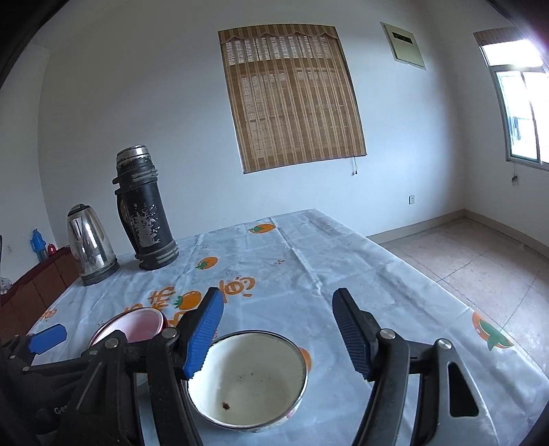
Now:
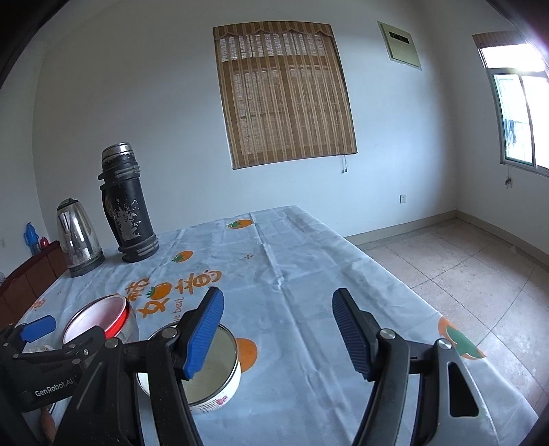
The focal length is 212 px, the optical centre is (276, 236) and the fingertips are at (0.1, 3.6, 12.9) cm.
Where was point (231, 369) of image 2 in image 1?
[302, 381]
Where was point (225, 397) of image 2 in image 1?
[294, 410]
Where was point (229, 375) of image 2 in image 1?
[301, 387]
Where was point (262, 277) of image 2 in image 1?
[299, 283]
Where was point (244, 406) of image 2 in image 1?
[308, 416]
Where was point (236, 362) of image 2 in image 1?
[305, 372]
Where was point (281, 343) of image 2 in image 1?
[333, 348]
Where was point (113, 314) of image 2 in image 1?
[146, 329]
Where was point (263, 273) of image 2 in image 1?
[299, 279]
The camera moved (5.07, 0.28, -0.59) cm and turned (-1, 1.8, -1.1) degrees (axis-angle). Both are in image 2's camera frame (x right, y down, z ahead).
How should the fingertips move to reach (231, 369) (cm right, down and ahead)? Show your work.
Match in image 1: (302, 381)
Lens distortion: too large to triangulate
Estimated depth ≈ 14.4 cm
Right of the camera ≈ -3.6 cm
Down from the camera ≈ 10.8 cm
Offset = (right, down, depth) - fingertips = (-3.6, 10.8, 14.4) - (0.1, 3.6, 12.9) = (-3.7, 7.2, 1.5) cm
Between the fingers? no
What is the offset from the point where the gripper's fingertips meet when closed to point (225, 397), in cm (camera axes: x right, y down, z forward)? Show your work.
Match in image 1: (294, 410)
Lens distortion: too large to triangulate
Estimated depth ≈ 13.6 cm
Right of the camera ≈ -4.3 cm
Down from the camera ≈ 13.7 cm
Offset = (right, down, depth) - fingertips = (-4.3, 13.7, 13.6) - (0.1, 3.6, 12.9) = (-4.4, 10.1, 0.7) cm
Between the fingers? no
